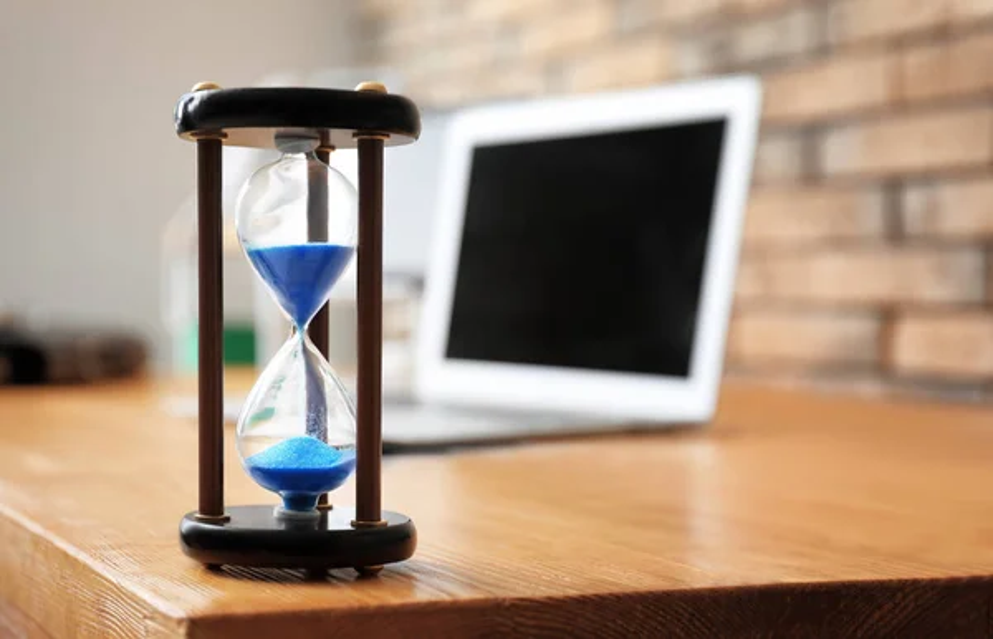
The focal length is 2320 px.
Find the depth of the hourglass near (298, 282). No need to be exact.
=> The depth of the hourglass near (298, 282) is 95 cm.
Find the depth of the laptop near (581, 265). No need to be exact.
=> The depth of the laptop near (581, 265) is 157 cm.
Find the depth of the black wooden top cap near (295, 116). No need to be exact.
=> The depth of the black wooden top cap near (295, 116) is 94 cm.
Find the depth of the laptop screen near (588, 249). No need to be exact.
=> The depth of the laptop screen near (588, 249) is 157 cm.
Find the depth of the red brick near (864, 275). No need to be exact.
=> The depth of the red brick near (864, 275) is 184 cm.
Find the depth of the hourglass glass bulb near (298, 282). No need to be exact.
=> The depth of the hourglass glass bulb near (298, 282) is 95 cm.
